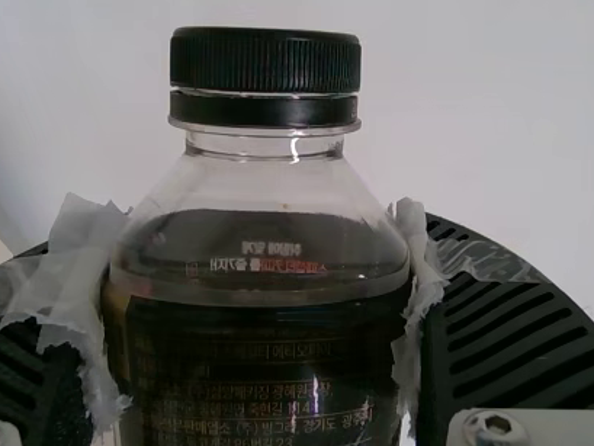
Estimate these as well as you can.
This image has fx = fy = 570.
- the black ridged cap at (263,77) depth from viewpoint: 9.5 centimetres.
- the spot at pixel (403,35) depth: 46.5 centimetres.
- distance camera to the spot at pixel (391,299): 9.8 centimetres.
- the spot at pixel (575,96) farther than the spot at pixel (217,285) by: 40.8 centimetres.
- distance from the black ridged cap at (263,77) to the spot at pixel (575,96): 48.6 centimetres.
